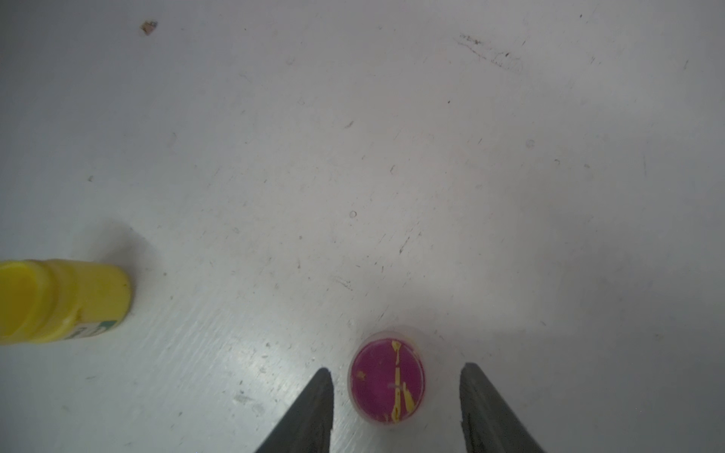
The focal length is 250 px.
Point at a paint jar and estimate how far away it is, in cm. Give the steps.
Location: (386, 375)
Edge pixels: (348, 378), (425, 378)
Apparent size = 425 - 348 = 77 px
Real size ~ 3.2 cm
Depth = focal length * real size / apparent size = 250 * 3.2 / 77 = 10.4 cm
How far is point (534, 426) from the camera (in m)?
0.108
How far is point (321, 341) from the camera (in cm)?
11.8
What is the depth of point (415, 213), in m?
0.129
